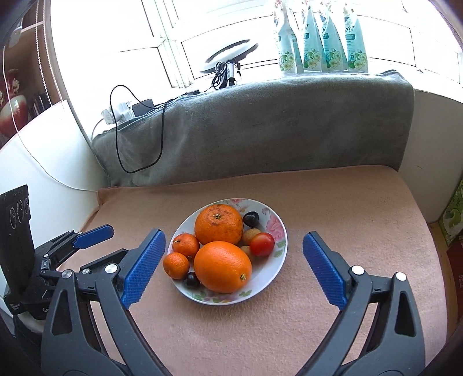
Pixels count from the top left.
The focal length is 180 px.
### Assuming the tangerine at pixel (222, 267) and the dark round fruit at pixel (251, 218) were identical in real size, which would cover fewer pixels, the tangerine at pixel (222, 267) or the dark round fruit at pixel (251, 218)?
the dark round fruit

### For a product photo, which of the tangerine at pixel (222, 267) or the red tomato at pixel (262, 243) would fit in the smaller light tent?
the red tomato

### Is it a mistake to think the tangerine at pixel (222, 267) is smaller in real life than the red tomato at pixel (262, 243)?
yes

